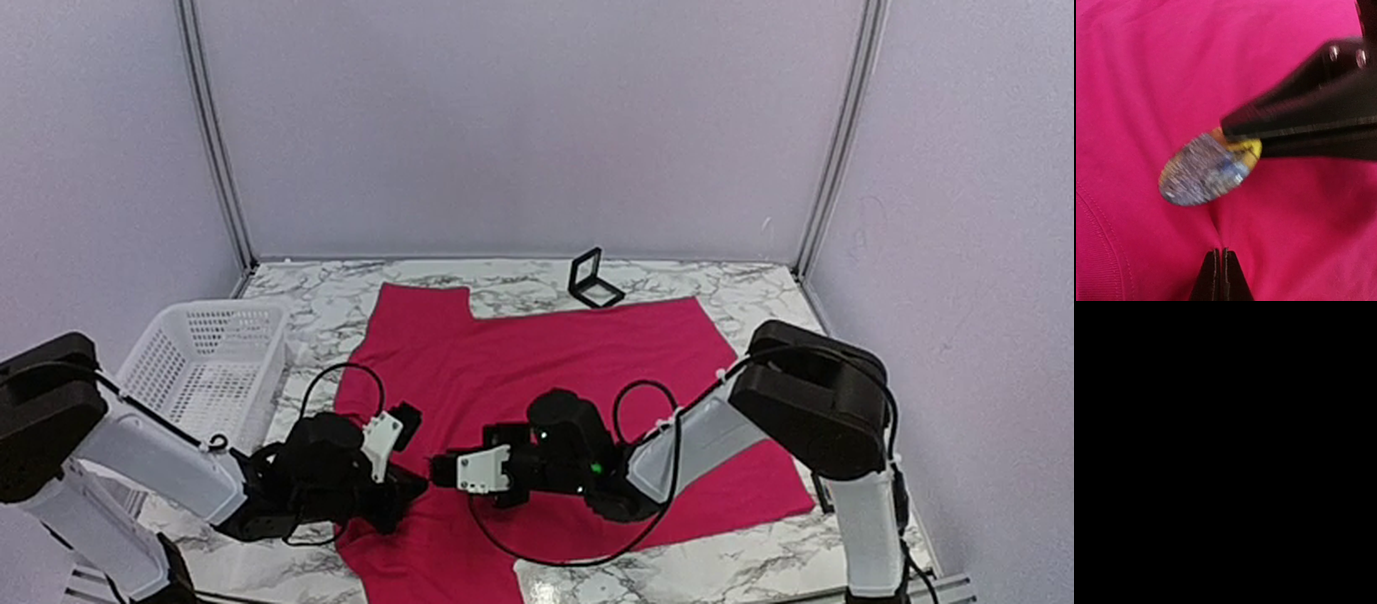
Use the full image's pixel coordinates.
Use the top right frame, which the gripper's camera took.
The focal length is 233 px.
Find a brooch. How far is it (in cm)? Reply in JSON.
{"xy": [1209, 169], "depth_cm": 8.4}
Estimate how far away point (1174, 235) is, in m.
0.103
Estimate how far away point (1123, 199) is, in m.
0.107
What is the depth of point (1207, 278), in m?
0.069
